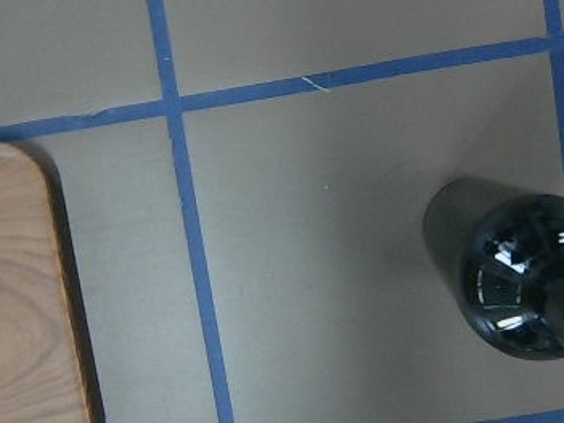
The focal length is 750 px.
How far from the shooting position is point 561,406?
18.83 inches

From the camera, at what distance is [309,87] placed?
465 mm

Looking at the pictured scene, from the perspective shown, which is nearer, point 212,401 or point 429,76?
point 429,76

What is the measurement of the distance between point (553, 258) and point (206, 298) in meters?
0.249

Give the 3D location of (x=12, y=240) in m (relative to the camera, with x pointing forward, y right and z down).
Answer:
(0.487, -0.171, 0.018)

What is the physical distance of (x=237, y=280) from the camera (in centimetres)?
48.2

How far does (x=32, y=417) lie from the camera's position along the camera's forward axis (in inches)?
19.68

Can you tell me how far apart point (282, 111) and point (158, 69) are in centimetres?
8.1

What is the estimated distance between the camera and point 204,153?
1.555 ft

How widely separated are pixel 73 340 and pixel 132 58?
18.4 centimetres

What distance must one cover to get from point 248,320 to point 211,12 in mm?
196

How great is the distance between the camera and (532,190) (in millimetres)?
463

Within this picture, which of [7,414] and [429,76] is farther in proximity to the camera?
[7,414]

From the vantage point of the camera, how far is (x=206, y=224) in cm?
47.9

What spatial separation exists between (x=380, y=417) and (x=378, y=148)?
17.5 centimetres

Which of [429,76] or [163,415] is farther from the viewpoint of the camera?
[163,415]

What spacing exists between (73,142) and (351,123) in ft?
0.575

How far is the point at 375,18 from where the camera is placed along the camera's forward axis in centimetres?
45.7

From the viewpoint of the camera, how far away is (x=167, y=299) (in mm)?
487

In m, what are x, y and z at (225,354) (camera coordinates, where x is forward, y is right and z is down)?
(0.489, -0.036, 0.093)

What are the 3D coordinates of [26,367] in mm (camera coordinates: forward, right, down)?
(496, -165, 101)
